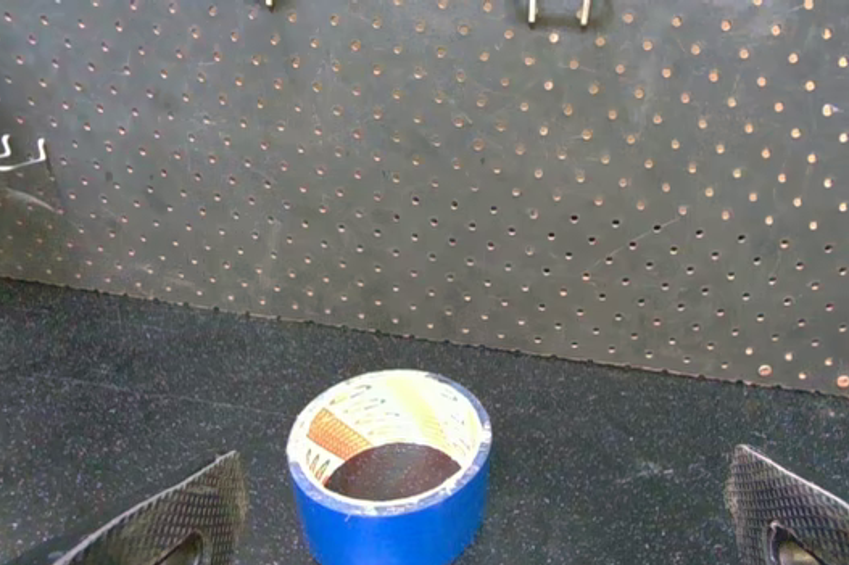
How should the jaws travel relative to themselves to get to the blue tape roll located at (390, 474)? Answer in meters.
Left: 0.05 metres, down: 0.14 metres and forward: 0.13 metres
